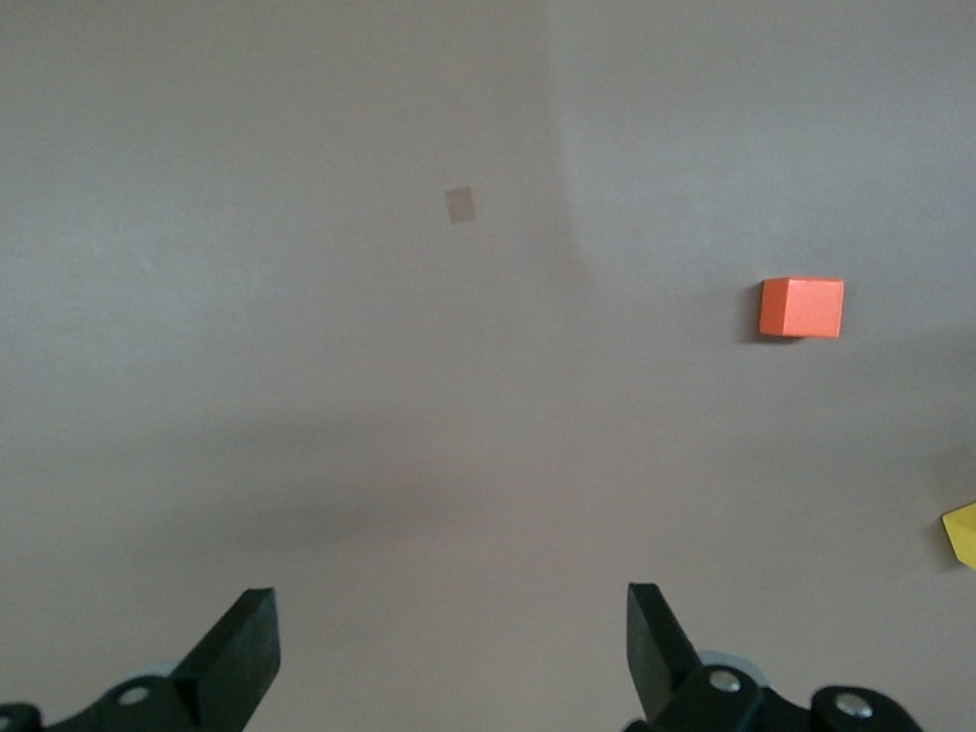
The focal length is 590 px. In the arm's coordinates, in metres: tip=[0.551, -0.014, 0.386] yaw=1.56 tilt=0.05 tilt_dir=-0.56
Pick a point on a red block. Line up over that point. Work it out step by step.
Red block: pixel (801, 305)
Going straight down, the gripper lands at: (492, 386)
Offset right in the picture ≈ 0.262 m
Offset up in the picture ≈ 0.071 m
Picture right, in the arm's axes = (cos(yaw), sin(yaw)) = (cos(1.56), sin(1.56)) = (0.011, 1.000)
Picture up, in the arm's axes = (-sin(yaw), cos(yaw)) = (-1.000, 0.011)
Move = offset right × picture right + offset up × picture up = 0.262 × (0.011, 1.000) + 0.071 × (-1.000, 0.011) = (-0.068, 0.263) m
Goal = tip + move = (0.551, -0.014) + (-0.068, 0.263) = (0.483, 0.249) m
Length of the move = √((-0.068)² + 0.263²) = 0.272 m
Lined up to begin with (within 0.02 m)? 0.272 ≥ 0.02, so no
